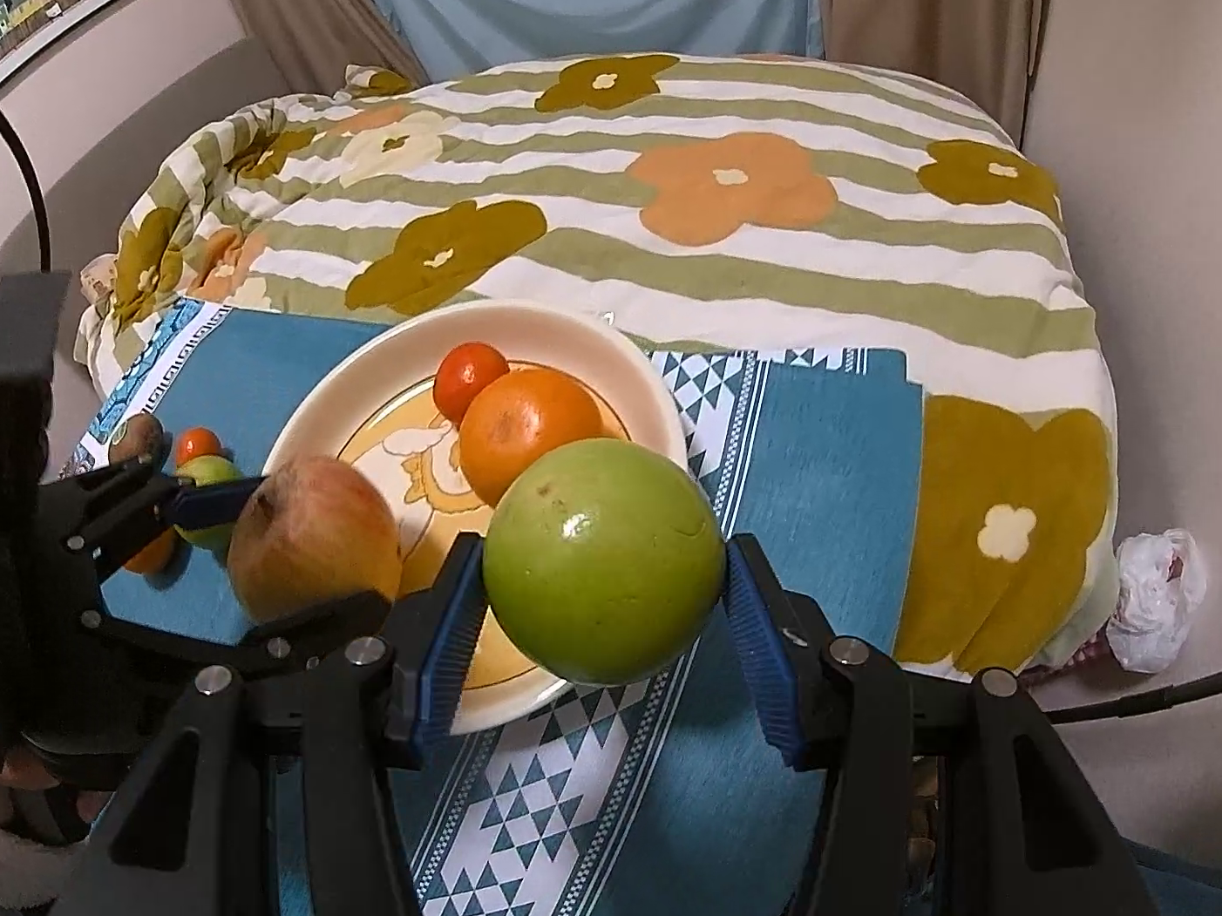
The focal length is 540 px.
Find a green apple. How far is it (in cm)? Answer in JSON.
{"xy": [603, 542], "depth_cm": 9.5}
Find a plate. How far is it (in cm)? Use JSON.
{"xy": [371, 412], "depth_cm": 26.6}
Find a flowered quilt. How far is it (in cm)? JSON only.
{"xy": [705, 204], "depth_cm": 63.5}
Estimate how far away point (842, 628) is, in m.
0.165
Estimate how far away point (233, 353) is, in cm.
35.9
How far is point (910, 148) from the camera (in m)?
0.640
